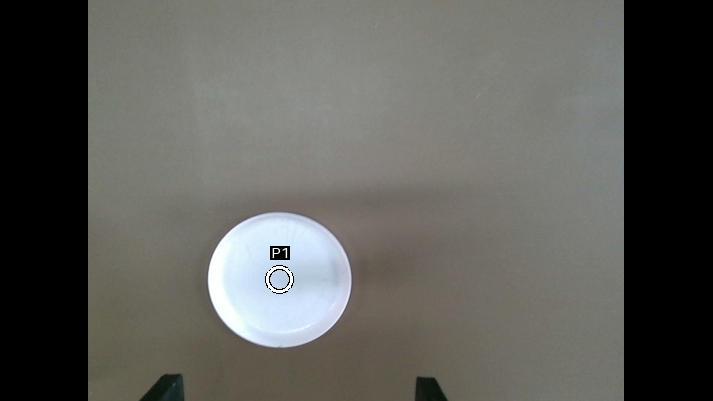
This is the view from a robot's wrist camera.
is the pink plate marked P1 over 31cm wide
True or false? false
